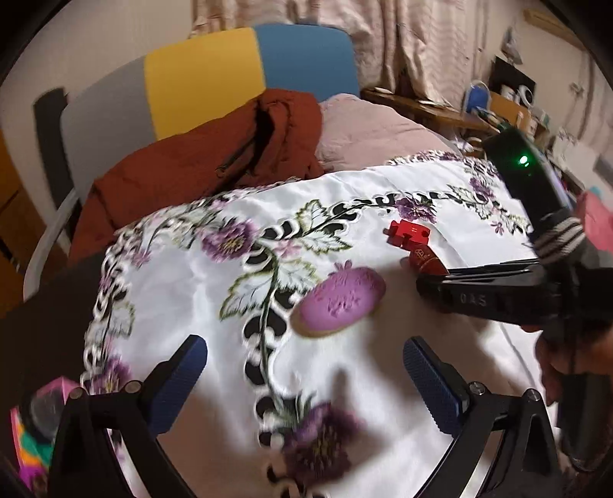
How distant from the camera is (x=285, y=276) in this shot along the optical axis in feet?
0.70

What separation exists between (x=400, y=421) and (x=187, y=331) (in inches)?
7.12

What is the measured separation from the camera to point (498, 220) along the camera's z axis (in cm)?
27.3

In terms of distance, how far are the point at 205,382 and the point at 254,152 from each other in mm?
526

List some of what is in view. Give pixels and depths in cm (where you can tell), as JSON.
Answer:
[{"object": "pink tray", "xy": [27, 452]}, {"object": "rust jacket", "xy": [215, 165], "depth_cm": 44.9}]

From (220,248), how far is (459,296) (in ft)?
0.73

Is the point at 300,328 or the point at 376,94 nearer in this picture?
the point at 300,328

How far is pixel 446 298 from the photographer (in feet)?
0.40

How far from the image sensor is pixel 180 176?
0.44 metres

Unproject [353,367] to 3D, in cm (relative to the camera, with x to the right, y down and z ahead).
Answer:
(3.6, 7.1, 15.6)

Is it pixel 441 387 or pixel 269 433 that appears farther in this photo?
pixel 269 433

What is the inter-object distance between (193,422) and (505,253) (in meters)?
0.39

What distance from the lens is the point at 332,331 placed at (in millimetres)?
161

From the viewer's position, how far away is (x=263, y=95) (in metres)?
0.51

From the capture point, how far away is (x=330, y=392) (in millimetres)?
144

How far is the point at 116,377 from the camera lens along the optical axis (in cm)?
14.2

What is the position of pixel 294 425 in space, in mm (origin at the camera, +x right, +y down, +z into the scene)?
(-7, 103, 129)

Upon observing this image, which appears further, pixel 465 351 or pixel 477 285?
pixel 465 351
